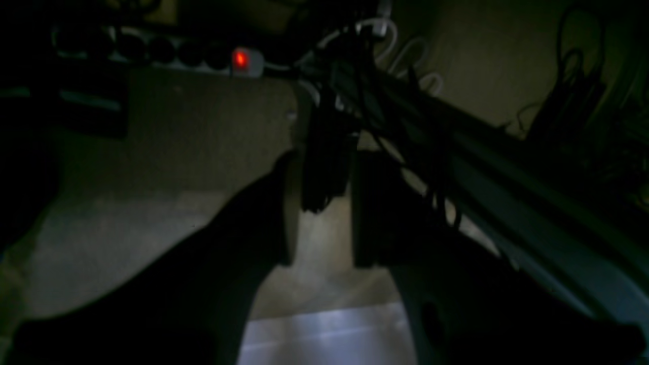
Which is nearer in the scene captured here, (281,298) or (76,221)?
(76,221)

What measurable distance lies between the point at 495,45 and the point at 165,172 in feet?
2.925

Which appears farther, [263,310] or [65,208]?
[263,310]

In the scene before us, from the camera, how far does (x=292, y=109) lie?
64.9 cm

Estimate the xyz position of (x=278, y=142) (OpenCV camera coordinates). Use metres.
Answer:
(-0.127, -0.106, 0.685)

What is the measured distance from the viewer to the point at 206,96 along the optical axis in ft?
1.920

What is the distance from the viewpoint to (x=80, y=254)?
71.2cm

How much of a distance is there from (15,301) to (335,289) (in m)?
0.985

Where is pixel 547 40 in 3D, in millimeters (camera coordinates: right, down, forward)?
(599, -399, 747)

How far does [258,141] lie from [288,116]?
0.094m

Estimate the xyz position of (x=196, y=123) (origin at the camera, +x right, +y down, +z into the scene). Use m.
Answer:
(-0.295, -0.137, 0.610)

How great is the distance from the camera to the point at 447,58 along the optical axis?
0.703 m

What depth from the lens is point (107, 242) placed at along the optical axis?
0.715 m

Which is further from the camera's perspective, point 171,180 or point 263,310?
point 263,310

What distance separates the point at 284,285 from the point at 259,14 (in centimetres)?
87.6

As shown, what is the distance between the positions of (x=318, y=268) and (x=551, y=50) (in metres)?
1.000

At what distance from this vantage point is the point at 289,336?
3.751 ft

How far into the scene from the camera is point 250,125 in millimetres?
642

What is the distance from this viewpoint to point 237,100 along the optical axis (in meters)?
0.605

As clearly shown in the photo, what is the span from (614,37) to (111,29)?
1.252m

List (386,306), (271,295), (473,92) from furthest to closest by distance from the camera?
1. (386,306)
2. (271,295)
3. (473,92)

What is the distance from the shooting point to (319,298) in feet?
3.775

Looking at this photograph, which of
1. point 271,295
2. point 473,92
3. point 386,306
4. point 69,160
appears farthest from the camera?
point 386,306
